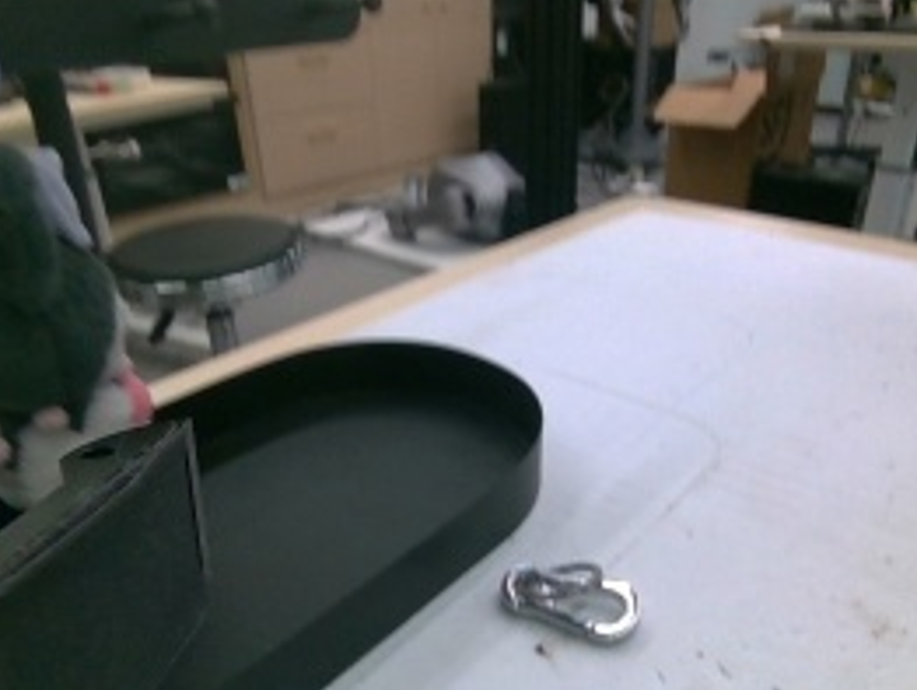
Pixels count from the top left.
Input: Please estimate how far the small metal carabiner clip at [572, 604] lies from the black oval tray at [327, 481]. Report lengths in mm.
Output: 128
Input: What is the depth value of the dark plush keychain toy? Report lengths in mm.
Output: 222
Input: The length of the small metal carabiner clip is what? Report lengths in mm.
Output: 47
Input: Which is the more distant of the small metal carabiner clip and the black oval tray?
Output: black oval tray
